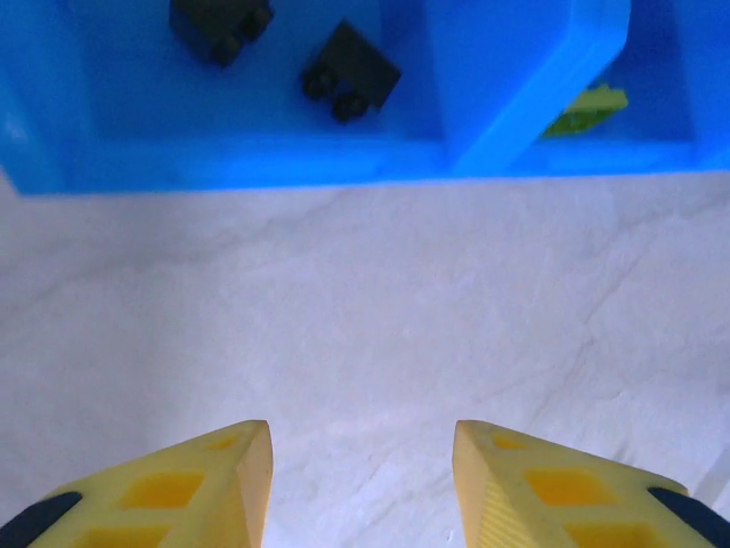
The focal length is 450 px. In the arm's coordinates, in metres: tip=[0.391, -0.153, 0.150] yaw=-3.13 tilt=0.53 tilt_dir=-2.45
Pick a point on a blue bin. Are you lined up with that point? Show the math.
Blue bin: at (262, 160)
Where the gripper would land: (246, 318)
Error right in the picture ≈ -0.002 m
Error up in the picture ≈ 0.066 m
Picture right, in the arm's axes = (cos(yaw), sin(yaw)) = (cos(-3.13), sin(-3.13)) = (-1.000, -0.012)
Picture up, in the arm's axes = (-sin(yaw), cos(yaw)) = (0.012, -1.000)
Move = error right × picture right + error up × picture up = -0.002 × (-1.000, -0.012) + 0.066 × (0.012, -1.000) = (0.003, -0.066) m
New position = tip + move = (0.391, -0.153) + (0.003, -0.066) = (0.394, -0.219) m
Distance to move = √(0.003² + (-0.066)²) = 0.066 m
Lined up (within 0.02 m)? 0.066 ≥ 0.02, so no
